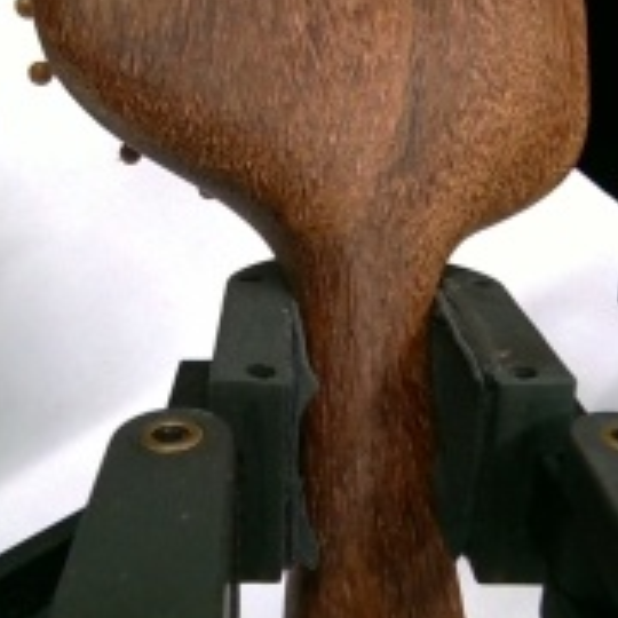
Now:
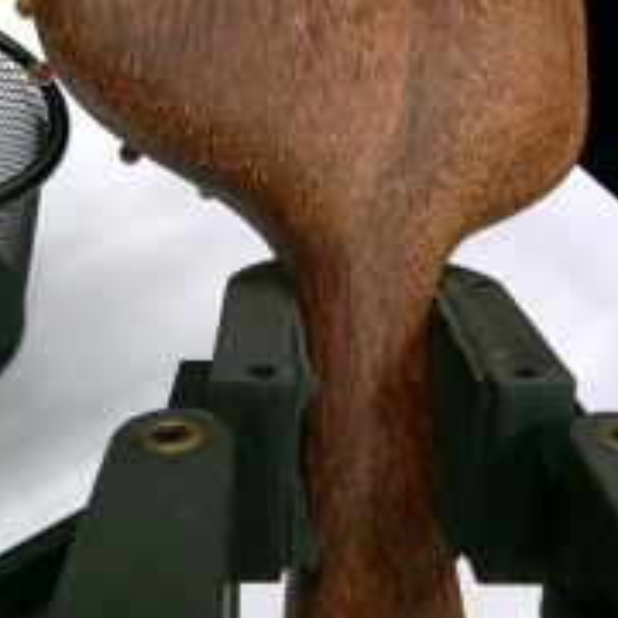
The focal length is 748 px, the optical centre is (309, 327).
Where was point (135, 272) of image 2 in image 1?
[87, 270]
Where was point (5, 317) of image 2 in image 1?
out of view
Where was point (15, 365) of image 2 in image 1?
out of view
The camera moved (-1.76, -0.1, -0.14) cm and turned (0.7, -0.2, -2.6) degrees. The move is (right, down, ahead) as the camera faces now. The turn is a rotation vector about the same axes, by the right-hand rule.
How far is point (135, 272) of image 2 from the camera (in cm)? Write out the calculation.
Same point in image 1: (87, 270)
Lens distortion: small
Without the rotation = (87, 270) rotated by (-0.7, 0.2, 2.6) degrees = (93, 269)
Disparity in x = 93 - 135 = -42 px
Pixels from centre = 93 - 309 = -216 px
Depth = (focal length * move right - pixels from centre * move ahead) / disparity = (748 * (-1.76) - (-216) * (-0.14)) / (-42) = (-1316.48 - 30.24) / (-42) = -1346.72 / (-42) = 32.1 cm
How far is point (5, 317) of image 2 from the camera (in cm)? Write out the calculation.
Same point in image 1: out of view, so can't triangulate
Depth: about 24.9 cm
